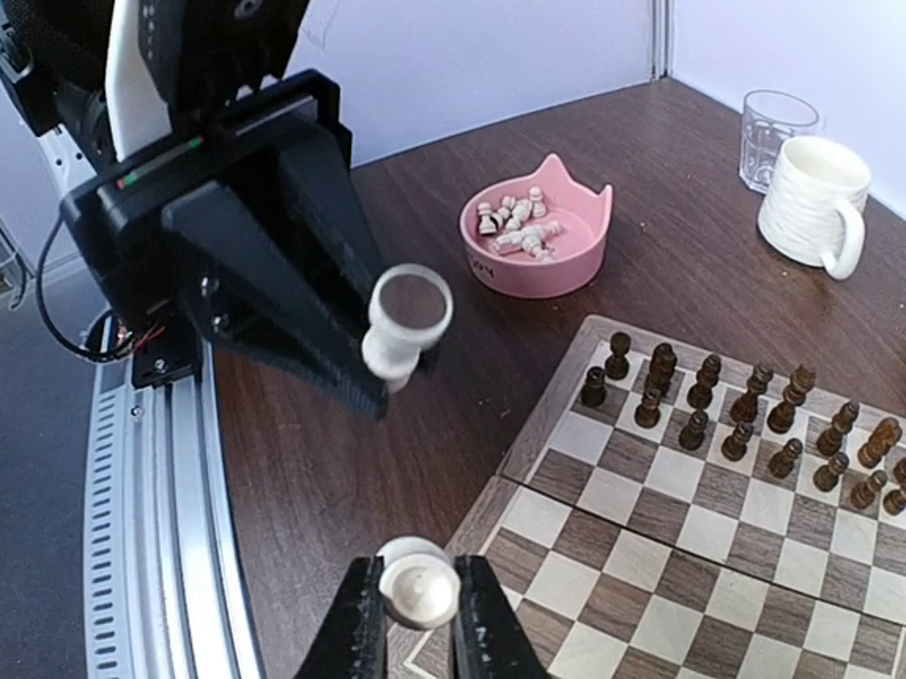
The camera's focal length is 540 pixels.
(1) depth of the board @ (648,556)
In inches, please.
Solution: 9.5 in
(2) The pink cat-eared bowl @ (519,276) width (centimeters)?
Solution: 13.3 cm
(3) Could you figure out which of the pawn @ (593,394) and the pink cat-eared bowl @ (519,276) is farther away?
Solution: the pink cat-eared bowl
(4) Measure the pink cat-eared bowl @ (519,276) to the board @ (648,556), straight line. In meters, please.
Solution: 0.235 m
